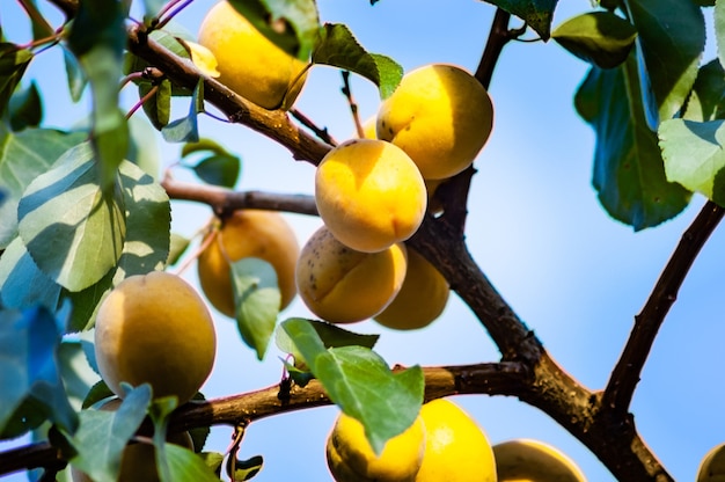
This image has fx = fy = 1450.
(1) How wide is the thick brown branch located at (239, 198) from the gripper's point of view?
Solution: 8 mm
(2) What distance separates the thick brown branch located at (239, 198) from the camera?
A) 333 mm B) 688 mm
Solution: B) 688 mm
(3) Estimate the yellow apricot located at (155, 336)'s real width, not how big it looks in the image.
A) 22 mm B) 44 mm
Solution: B) 44 mm
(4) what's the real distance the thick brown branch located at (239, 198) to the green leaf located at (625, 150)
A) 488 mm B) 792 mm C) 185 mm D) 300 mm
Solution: C) 185 mm
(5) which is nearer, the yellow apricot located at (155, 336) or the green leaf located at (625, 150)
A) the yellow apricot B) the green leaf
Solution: A) the yellow apricot
